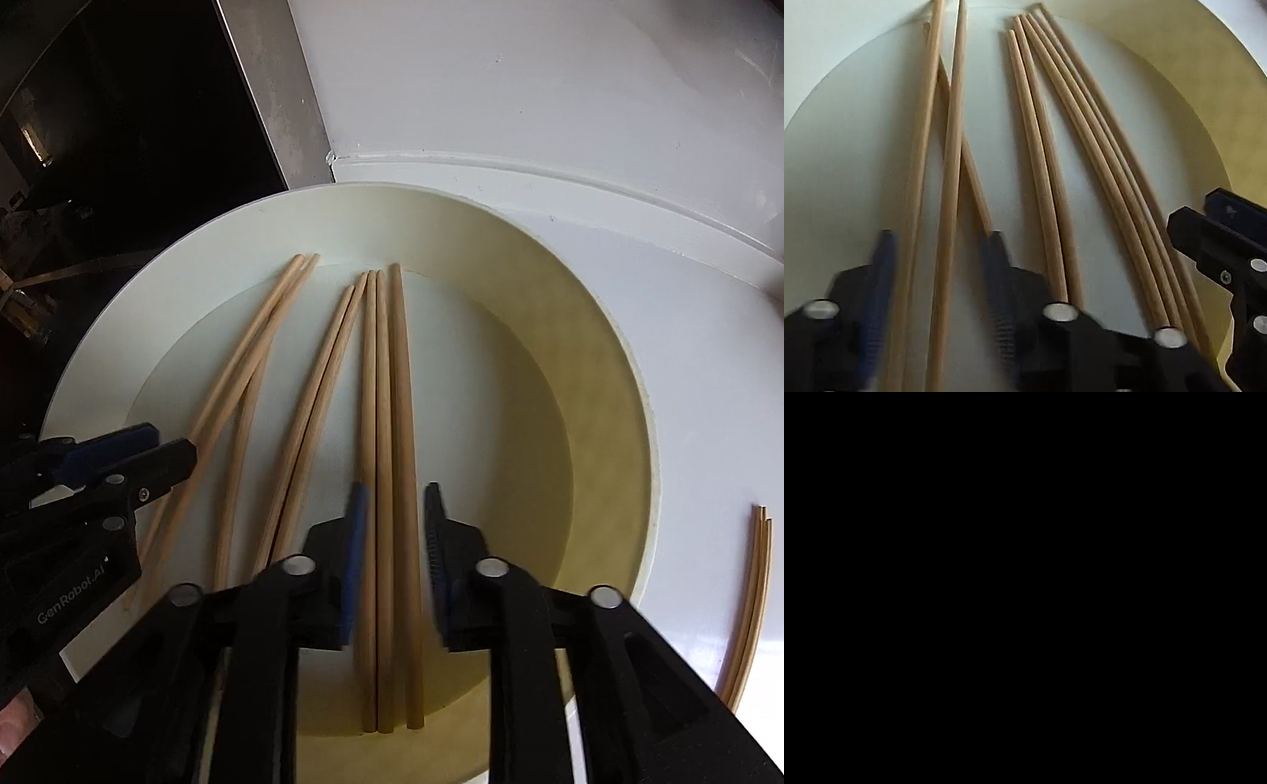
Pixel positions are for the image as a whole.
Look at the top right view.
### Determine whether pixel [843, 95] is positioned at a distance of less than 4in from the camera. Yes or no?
no

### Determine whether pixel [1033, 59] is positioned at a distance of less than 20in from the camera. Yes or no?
yes

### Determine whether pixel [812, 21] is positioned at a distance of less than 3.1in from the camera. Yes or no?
no

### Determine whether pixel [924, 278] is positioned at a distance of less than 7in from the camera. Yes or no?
yes

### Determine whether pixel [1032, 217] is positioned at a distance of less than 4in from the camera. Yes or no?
no

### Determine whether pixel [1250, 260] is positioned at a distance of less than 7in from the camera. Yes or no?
yes

